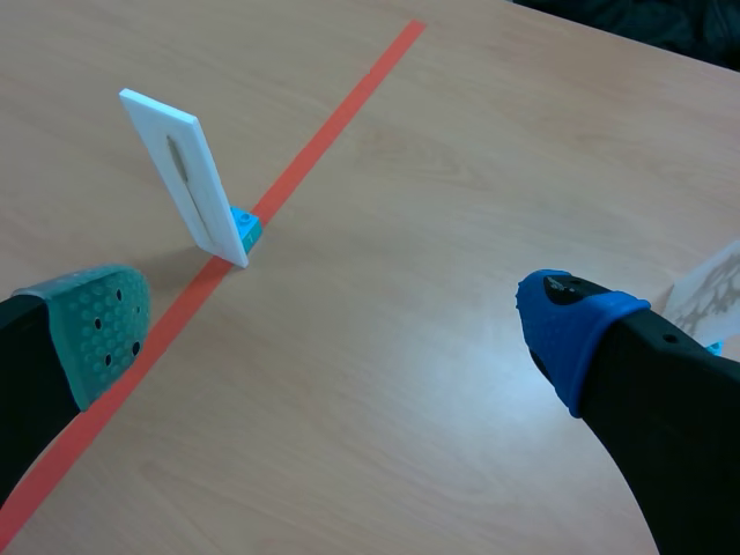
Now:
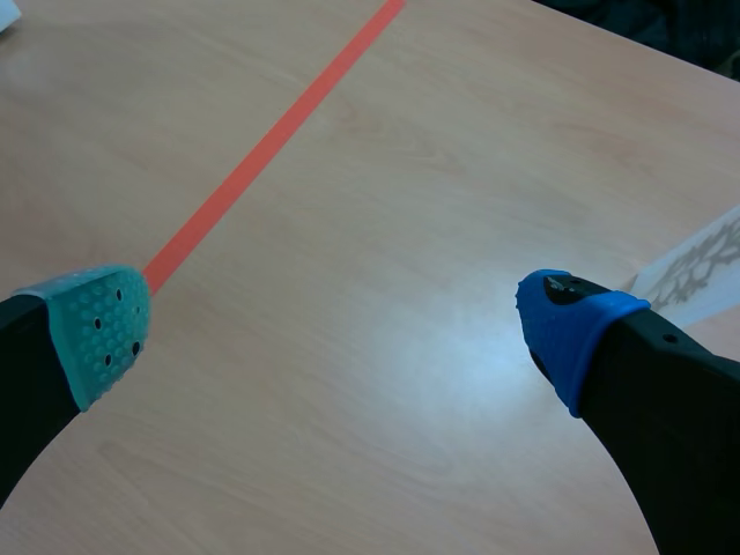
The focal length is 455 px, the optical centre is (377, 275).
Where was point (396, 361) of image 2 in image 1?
[426, 378]
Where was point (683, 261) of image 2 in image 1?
[721, 270]
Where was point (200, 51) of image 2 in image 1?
[230, 83]
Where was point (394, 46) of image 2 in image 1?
[416, 67]
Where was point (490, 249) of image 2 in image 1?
[519, 263]
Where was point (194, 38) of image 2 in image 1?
[224, 71]
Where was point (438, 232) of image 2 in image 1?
[465, 249]
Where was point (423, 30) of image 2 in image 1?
[444, 50]
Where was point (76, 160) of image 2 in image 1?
[117, 191]
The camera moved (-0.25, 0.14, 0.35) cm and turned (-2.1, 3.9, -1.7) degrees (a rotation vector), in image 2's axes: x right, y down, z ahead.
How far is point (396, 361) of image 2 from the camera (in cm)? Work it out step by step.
Match in image 1: (426, 378)
Lens distortion: small
Without the rotation = (426, 378) rotated by (2.1, -3.9, 1.7) degrees = (392, 361)
Shift in x = 392 - 396 = -4 px, too small to triangulate
Estimated depth ≈ 33.0 cm
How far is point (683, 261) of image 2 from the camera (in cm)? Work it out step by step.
Match in image 1: (721, 270)
Lens distortion: small
Without the rotation = (721, 270) rotated by (2.1, -3.9, 1.7) degrees = (675, 263)
Shift in x = 675 - 683 = -8 px, too small to triangulate
Estimated depth ≈ 30.1 cm
